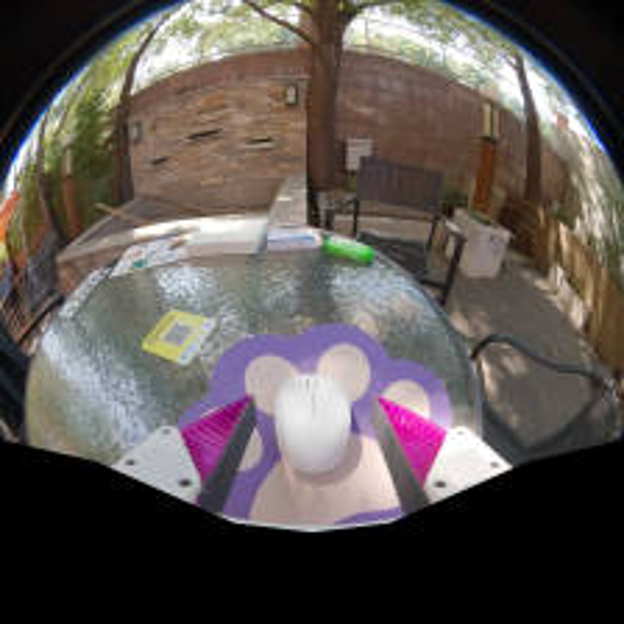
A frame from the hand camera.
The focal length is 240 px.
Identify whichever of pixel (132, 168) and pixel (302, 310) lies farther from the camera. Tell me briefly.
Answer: pixel (132, 168)
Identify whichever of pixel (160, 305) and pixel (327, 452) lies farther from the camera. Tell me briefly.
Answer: pixel (160, 305)
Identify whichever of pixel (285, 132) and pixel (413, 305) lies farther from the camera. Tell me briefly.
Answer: pixel (285, 132)
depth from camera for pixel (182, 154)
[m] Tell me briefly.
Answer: It's about 2.374 meters away.
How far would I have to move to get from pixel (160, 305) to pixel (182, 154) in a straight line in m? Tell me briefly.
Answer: Straight line: 3.266 meters.
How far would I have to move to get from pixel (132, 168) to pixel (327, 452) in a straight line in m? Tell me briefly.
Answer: That's roughly 4.128 meters.
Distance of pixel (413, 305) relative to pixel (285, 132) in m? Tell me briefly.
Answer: My estimate is 2.970 meters.
